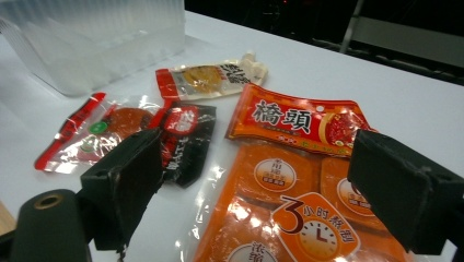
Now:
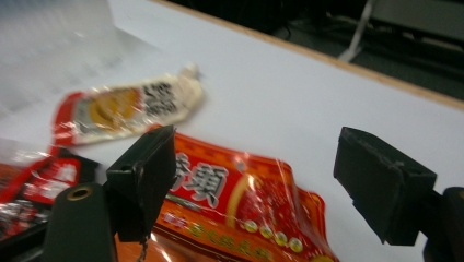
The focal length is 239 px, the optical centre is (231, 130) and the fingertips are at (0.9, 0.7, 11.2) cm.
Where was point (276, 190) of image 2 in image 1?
[352, 119]
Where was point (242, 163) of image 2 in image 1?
[320, 107]
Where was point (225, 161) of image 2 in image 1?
[308, 106]
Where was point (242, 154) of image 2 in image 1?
[319, 101]
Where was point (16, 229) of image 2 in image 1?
[169, 147]
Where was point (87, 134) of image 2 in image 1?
[189, 94]
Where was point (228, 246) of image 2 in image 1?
[330, 151]
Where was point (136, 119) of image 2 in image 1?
[223, 85]
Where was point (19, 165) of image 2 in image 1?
[149, 110]
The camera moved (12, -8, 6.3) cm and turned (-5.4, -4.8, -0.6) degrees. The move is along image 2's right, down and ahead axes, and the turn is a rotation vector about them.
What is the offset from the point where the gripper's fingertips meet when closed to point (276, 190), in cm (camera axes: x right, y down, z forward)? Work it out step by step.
Same point in image 1: (352, 119)
Lens distortion: small
Corrected for the turn = (352, 119) rotated by (5.4, 4.8, 0.6) degrees = (380, 97)
Parallax in x = 380 - 276 = 104 px
Pixels from centre = 380 - 231 = 149 px
Depth = (focal length * move right - pixels from centre * move ahead) / parallax = (239 * 12 - 149 * 6.3) / 104 = (2868 - 938.7) / 104 = 1929.3 / 104 = 18.6 cm
Right of the camera = (x - centre x) * depth / focal length = (276 - 231) * 18.6 / 239 = 3.5 cm
Down from the camera = (y - centre y) * depth / focal length = (190 - 130) * 18.6 / 239 = 4.7 cm
Offset = (right, down, depth) - fingertips = (3.5, 4.7, 18.6) - (0.9, 0.7, 11.2) = (2.6, 4.0, 7.4) cm
Is that point where the fingertips would close? no
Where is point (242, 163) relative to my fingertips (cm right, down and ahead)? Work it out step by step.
Same point in image 1: (320, 107)
Lens distortion: small
Corrected for the turn = (320, 107) rotated by (5.4, 4.8, 0.6) degrees = (345, 84)
Parallax in x = 345 - 242 = 103 px
Pixels from centre = 345 - 231 = 114 px
Depth = (focal length * move right - pixels from centre * move ahead) / parallax = (239 * 12 - 114 * 6.3) / 103 = (2868 - 718.2) / 103 = 2149.8 / 103 = 20.9 cm
Right of the camera = (x - centre x) * depth / focal length = (242 - 231) * 20.9 / 239 = 1.0 cm
Down from the camera = (y - centre y) * depth / focal length = (163 - 130) * 20.9 / 239 = 2.9 cm
Offset = (right, down, depth) - fingertips = (1.0, 2.9, 20.9) - (0.9, 0.7, 11.2) = (0.1, 2.2, 9.7) cm
Is that point where the fingertips would close? no
